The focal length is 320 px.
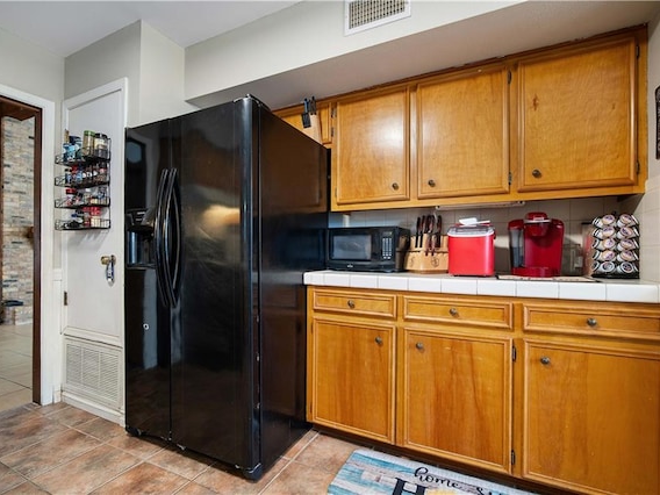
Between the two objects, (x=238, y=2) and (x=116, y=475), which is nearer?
(x=116, y=475)

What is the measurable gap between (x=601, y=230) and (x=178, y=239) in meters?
2.20

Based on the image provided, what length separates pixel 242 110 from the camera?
5.09ft

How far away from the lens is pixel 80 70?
2.40 meters

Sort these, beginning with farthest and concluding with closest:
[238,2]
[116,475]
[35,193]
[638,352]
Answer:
[35,193]
[238,2]
[116,475]
[638,352]

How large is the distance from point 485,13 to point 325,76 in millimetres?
926

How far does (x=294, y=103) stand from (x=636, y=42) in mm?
1965

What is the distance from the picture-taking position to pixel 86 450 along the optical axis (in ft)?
6.00

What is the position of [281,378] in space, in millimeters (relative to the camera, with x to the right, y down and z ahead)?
(-270, 731, 1798)

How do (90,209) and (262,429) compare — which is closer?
(262,429)

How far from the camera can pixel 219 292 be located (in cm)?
163

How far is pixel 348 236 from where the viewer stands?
2.15 metres

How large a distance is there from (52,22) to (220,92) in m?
1.12

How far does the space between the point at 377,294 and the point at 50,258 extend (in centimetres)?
243

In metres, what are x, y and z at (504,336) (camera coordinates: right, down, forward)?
(0.83, 0.42, 1.54)

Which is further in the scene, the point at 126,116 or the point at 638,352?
the point at 126,116

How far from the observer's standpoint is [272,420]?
5.63ft

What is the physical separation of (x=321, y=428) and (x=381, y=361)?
666 millimetres

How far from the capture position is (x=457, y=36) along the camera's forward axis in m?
1.66

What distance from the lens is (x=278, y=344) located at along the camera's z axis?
1780 mm

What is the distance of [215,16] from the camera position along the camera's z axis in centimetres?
205

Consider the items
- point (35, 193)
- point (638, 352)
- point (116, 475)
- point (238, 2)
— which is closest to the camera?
point (638, 352)

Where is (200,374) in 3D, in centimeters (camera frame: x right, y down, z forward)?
(-68, 67, 169)
